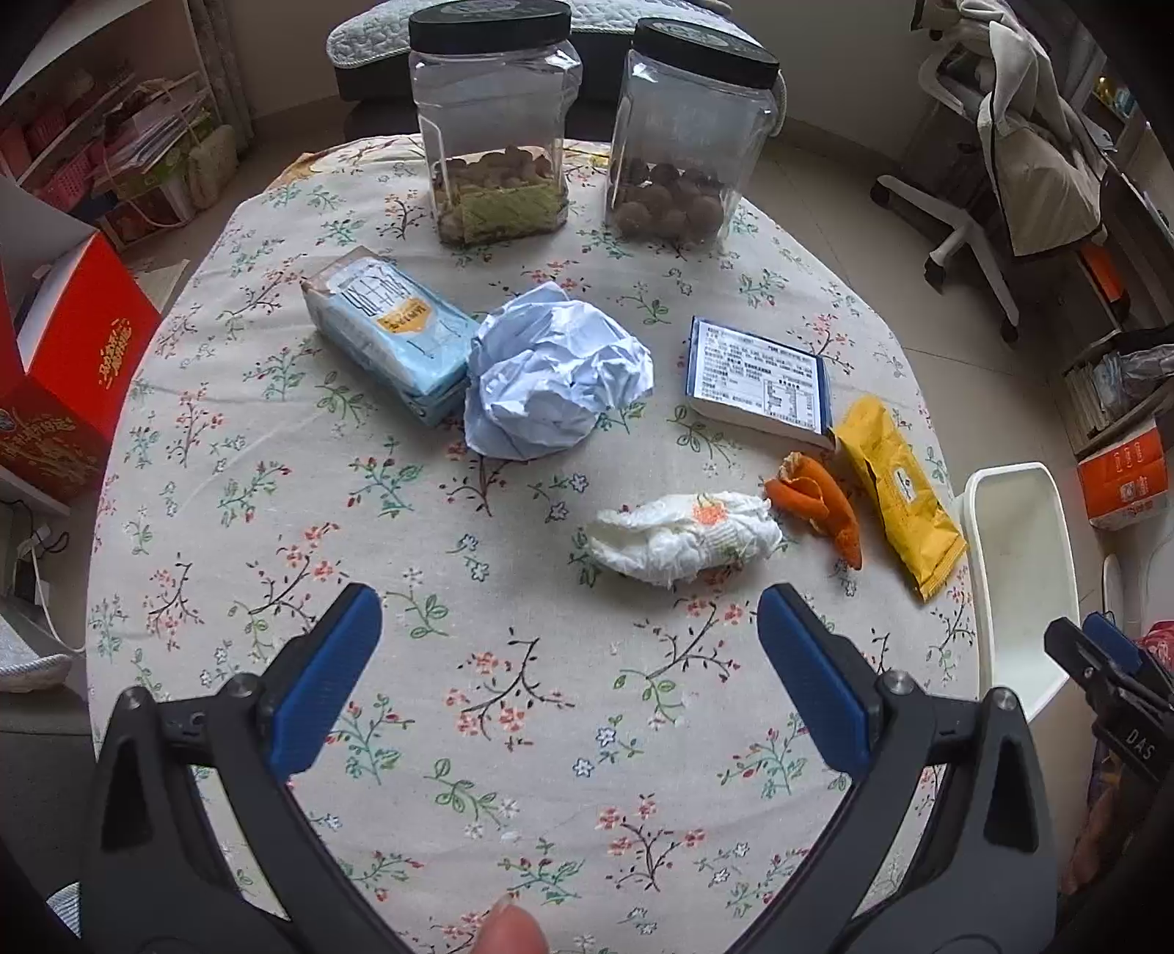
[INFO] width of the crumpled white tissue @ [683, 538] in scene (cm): 3.9
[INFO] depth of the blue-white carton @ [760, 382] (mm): 234
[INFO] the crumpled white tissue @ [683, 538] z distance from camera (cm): 18.6
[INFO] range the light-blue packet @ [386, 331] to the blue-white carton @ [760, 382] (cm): 20.2
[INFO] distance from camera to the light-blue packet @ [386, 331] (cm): 20.8
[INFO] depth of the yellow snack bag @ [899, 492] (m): 0.226
